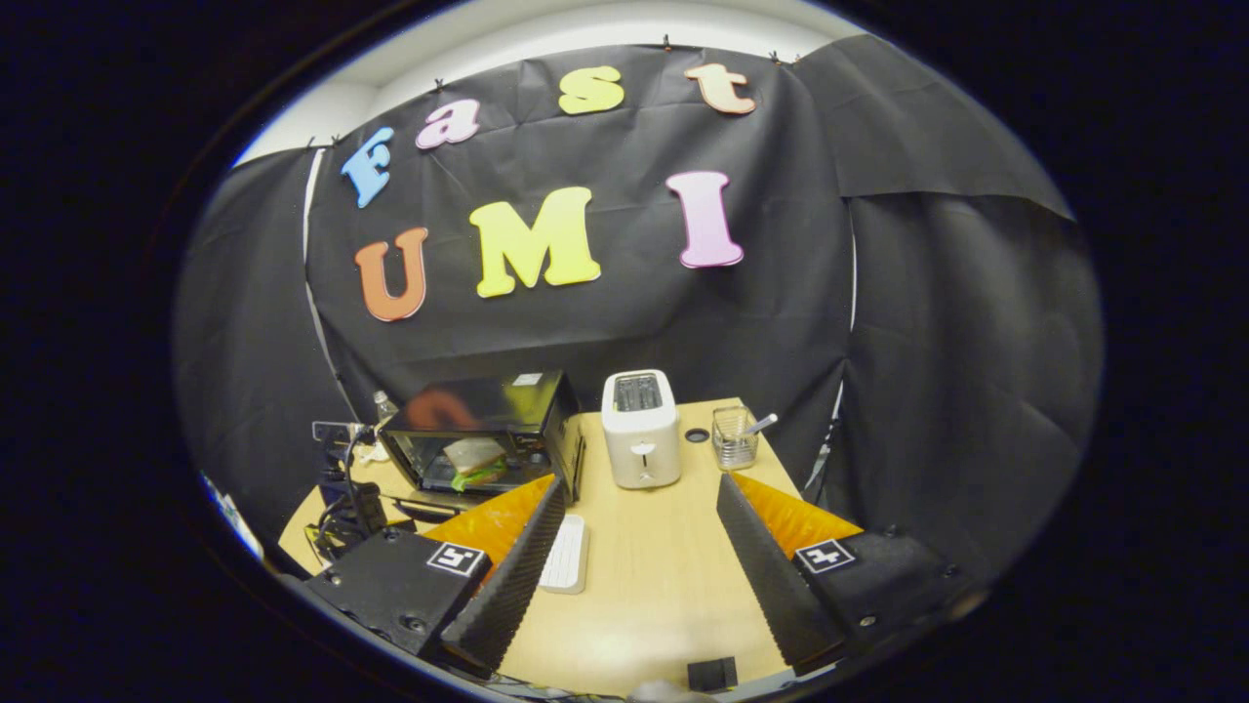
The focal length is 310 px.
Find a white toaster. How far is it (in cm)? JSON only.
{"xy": [640, 430], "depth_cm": 47.2}
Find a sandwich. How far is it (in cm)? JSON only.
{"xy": [475, 459], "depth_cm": 54.3}
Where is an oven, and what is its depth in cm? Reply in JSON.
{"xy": [477, 404], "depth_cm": 51.2}
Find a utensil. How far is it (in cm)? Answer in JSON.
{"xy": [764, 424], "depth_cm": 48.8}
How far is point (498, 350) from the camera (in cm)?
84.7
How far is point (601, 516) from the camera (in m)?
0.462
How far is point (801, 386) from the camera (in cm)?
86.1
